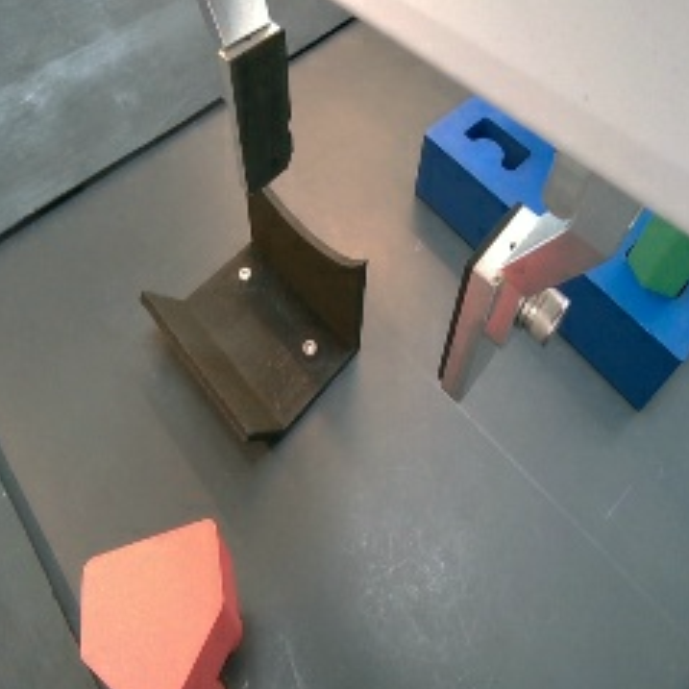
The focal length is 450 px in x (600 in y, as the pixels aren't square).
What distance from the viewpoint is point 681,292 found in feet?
1.032

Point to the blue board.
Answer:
[468,188]

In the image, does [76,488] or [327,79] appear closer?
[76,488]

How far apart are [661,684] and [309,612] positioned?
197mm

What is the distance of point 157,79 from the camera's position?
0.439 meters

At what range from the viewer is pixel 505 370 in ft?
1.117

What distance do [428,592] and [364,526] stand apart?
1.87 inches

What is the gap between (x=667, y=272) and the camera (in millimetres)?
301

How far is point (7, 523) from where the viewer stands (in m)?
0.260

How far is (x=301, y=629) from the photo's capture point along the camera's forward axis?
25.7 cm

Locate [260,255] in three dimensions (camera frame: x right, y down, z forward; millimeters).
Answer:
(-69, -55, 370)

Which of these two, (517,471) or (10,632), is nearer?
(10,632)

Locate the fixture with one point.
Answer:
(260, 338)

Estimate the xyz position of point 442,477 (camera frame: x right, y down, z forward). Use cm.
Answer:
(6.5, 6.6, 30.1)

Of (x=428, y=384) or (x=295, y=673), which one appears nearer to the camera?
(x=295, y=673)

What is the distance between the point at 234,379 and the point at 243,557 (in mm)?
89

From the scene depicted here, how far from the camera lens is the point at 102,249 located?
37.9cm

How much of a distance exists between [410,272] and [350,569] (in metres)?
0.190

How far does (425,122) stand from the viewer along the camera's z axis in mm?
473
